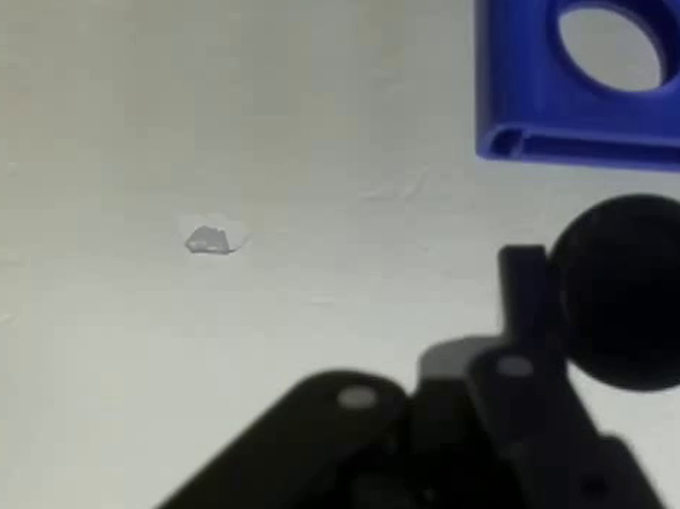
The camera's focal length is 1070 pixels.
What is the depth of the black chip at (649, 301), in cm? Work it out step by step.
Physical size ≈ 3.0 cm
Endpoints: (628, 195), (667, 389)
Size in pixels = sqrt((667 - 628)^2 + (389 - 195)^2) = 198 px
Depth = focal length * physical size / size in pixels = 1070 * 3.0 / 198 = 16.2 cm
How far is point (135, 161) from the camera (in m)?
0.325
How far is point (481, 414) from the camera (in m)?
0.118
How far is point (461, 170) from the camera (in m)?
0.340
